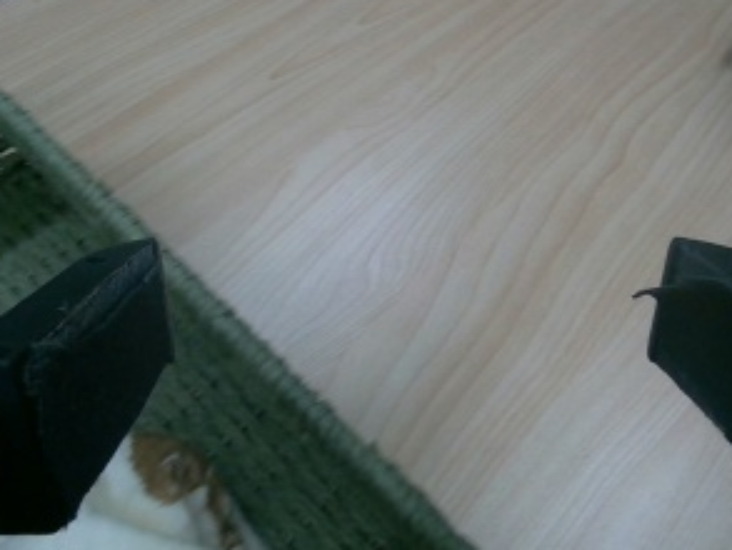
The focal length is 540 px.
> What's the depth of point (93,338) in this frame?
7.1 centimetres.
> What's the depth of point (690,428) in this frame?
23.8 centimetres.
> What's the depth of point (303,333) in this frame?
25.6 centimetres.
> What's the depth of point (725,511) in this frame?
22.2 centimetres.
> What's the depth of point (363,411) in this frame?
24.0 centimetres.
